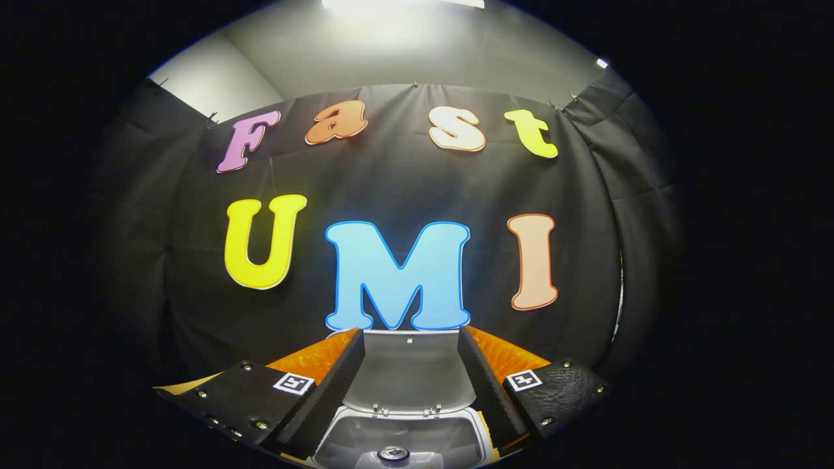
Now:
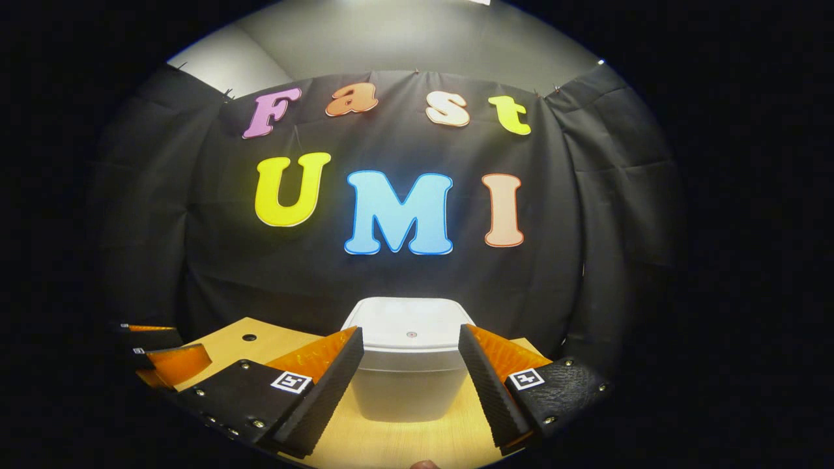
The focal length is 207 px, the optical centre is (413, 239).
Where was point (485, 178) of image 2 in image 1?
[511, 222]
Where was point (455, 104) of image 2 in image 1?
[466, 122]
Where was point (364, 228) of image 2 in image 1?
[350, 301]
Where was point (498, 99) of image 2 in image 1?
[515, 114]
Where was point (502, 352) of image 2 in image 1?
on the gripper
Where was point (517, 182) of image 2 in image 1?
[550, 223]
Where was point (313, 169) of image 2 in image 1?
[286, 217]
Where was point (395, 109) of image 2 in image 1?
[390, 132]
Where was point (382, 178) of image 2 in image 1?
[373, 231]
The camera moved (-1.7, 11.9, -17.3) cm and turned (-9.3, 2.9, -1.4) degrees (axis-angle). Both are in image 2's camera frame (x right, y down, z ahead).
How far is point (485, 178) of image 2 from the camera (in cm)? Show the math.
Same point in image 1: (511, 222)
Lens distortion: too large to triangulate
Depth: about 68.1 cm
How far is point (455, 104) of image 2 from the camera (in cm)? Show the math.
Same point in image 1: (466, 122)
Lens distortion: too large to triangulate
Depth: about 67.5 cm
